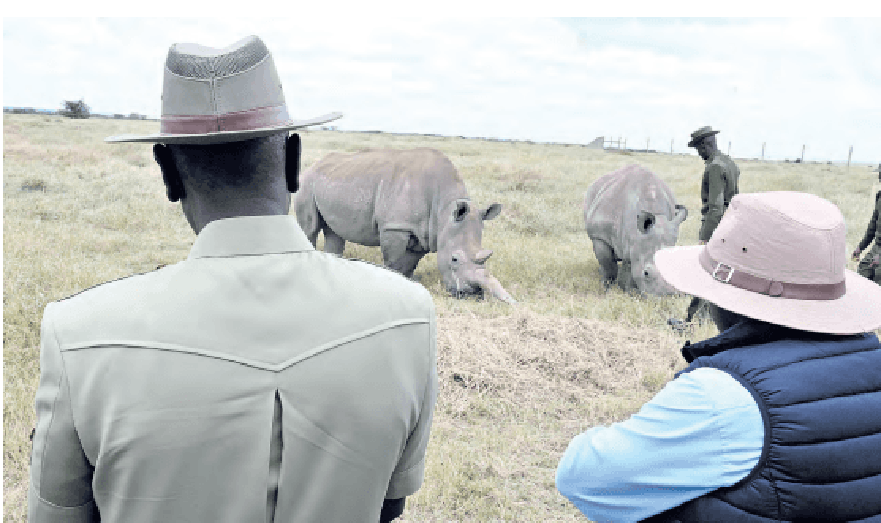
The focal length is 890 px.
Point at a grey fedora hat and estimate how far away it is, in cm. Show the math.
Position in the image: (222, 97)
Endpoints: (108, 138), (339, 112)
Apparent span = √((339 − 108)² + (138 − 112)²) = 232 px
True span ≈ 28.8 cm
Depth = focal length × true span ÷ apparent span = 890 × 28.8 ÷ 232 = 110.5 cm
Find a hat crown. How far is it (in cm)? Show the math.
Position in the image: (783, 237)
Endpoints: (717, 229), (845, 245)
Apparent span = √((845 − 717)² + (245 − 229)²) = 129 px
True span ≈ 19.0 cm
Depth = focal length × true span ÷ apparent span = 890 × 19.0 ÷ 129 = 131.1 cm
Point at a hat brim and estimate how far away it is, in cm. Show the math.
Position in the image: (222, 135)
Endpoints: (105, 141), (339, 116)
Apparent span = √((339 − 105)² + (141 − 116)²) = 235 px
True span ≈ 28.6 cm
Depth = focal length × true span ÷ apparent span = 890 × 28.6 ÷ 235 = 108.3 cm
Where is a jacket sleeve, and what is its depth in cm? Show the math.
Position in the image: (419, 432)
Endpoints: (404, 496), (432, 302)
Apparent span = √((432 − 404)² + (496 − 302)²) = 196 px
True span ≈ 26.7 cm
Depth = focal length × true span ÷ apparent span = 890 × 26.7 ÷ 196 = 121.2 cm
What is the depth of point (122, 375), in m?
0.98
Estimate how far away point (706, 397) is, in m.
1.19
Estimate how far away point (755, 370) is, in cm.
118.5
